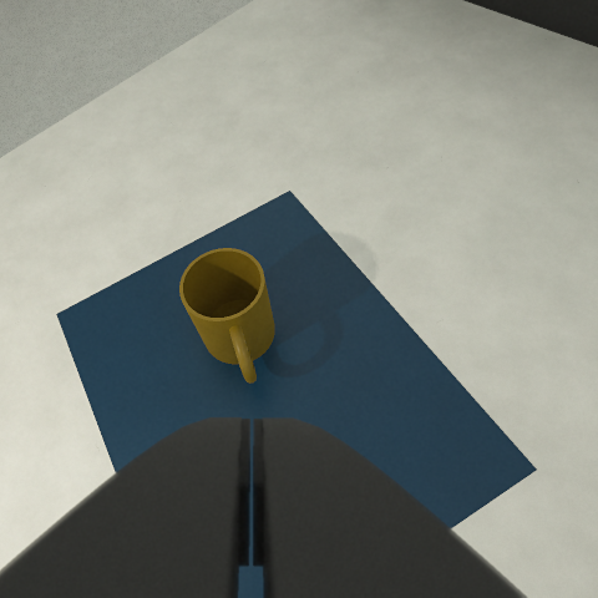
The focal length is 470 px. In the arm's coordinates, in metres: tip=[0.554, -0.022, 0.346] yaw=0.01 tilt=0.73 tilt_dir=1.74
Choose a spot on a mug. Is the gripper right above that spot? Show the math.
Mug: pixel (228, 294)
Going straight down, the gripper lands at: (304, 538)
Error right in the image ~ -0.062 m
Error up in the image ~ 0.210 m
Image right, in the arm's axes = (cos(yaw), sin(yaw)) = (cos(0.01), sin(0.01)) = (1.000, 0.010)
Image up, in the arm's axes = (-sin(yaw), cos(yaw)) = (-0.010, 1.000)
Move = error right * image right + error up * image up = -0.062 * (1.000, 0.010) + 0.210 * (-0.010, 1.000) = (-0.064, 0.209) m
Goal = tip + move = (0.554, -0.022) + (-0.064, 0.209) = (0.490, 0.187) m
Distance to move = sqrt((-0.064)**2 + 0.209**2) = 0.219 m
Lined up (within 0.02 m)? 0.219 >= 0.02, so no
